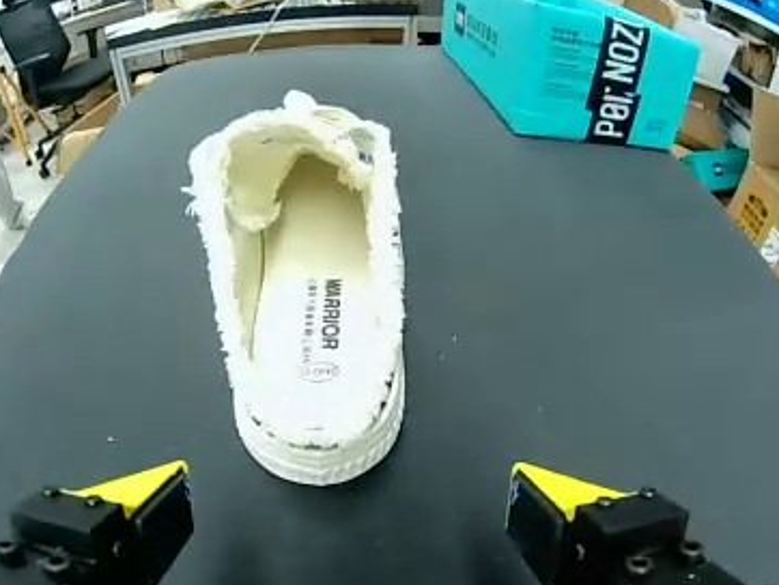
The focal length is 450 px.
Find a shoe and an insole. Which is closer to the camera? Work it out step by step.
Shoe: pixel (330, 416), depth ≈ 17.2 cm
Insole: pixel (310, 327), depth ≈ 22.5 cm
Compare the depths: 17.2 < 22.5
Answer: shoe
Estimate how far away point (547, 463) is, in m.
0.188
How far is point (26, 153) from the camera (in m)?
2.264
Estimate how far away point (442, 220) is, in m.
0.321
